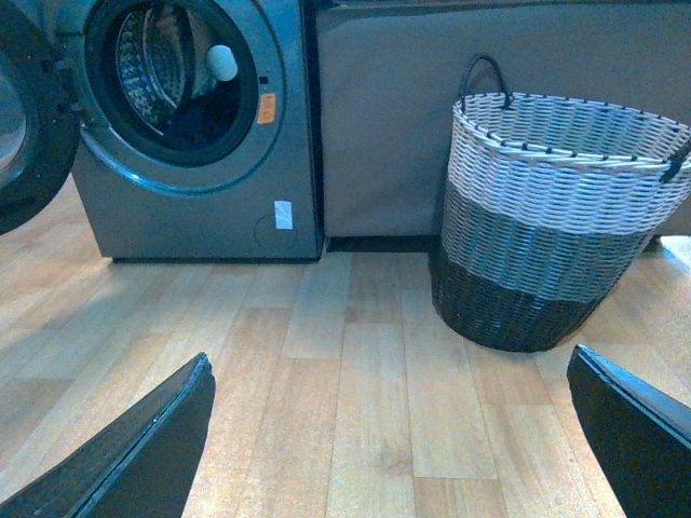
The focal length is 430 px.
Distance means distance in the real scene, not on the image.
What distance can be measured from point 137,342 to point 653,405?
3.201ft

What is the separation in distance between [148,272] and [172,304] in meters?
0.18

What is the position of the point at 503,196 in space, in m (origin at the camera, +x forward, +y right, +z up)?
(0.725, 0.267, 0.114)

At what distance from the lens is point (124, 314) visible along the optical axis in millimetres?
986

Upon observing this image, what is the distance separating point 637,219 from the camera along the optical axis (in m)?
0.68

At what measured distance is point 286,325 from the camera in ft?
3.09

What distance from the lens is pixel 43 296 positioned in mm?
1049

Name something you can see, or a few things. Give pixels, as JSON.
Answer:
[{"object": "perforated steel drum", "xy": [141, 60]}]

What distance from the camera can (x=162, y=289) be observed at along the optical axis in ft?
3.49

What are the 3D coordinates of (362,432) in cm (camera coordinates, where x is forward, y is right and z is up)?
(70.9, 2.7, -27.8)

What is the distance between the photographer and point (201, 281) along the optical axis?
1.09m

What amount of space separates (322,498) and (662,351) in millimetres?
729

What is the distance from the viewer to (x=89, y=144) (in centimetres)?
98.5

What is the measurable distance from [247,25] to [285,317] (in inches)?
23.94

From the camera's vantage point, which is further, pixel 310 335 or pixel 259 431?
pixel 310 335

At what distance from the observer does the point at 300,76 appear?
89.7cm

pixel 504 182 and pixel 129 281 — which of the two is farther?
pixel 129 281
